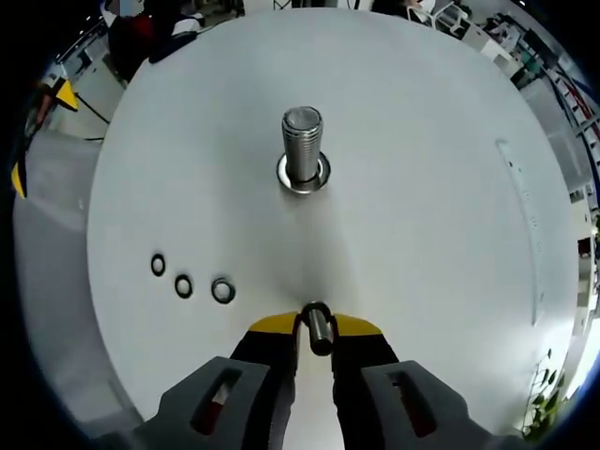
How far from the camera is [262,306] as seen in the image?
0.418 feet

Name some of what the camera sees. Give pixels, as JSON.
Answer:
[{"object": "small bolt", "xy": [319, 332]}]

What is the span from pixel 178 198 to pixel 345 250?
0.462 feet

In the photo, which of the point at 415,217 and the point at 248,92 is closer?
the point at 415,217

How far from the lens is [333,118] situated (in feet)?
0.52

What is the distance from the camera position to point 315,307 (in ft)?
0.41

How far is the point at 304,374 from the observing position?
0.387 ft

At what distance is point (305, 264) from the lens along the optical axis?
13.4cm

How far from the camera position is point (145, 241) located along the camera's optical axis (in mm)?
133

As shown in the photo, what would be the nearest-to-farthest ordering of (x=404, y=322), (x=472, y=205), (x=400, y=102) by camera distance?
(x=404, y=322) → (x=472, y=205) → (x=400, y=102)

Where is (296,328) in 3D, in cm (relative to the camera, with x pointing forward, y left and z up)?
(8.7, 0.5, -4.8)

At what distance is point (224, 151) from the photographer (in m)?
0.15

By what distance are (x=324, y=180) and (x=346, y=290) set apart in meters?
0.08

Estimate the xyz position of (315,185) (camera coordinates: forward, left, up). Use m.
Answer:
(0.127, -0.005, 0.029)

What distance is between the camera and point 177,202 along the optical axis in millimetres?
140

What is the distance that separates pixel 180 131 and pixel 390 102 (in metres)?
0.22

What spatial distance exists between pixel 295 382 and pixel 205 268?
4.28 inches
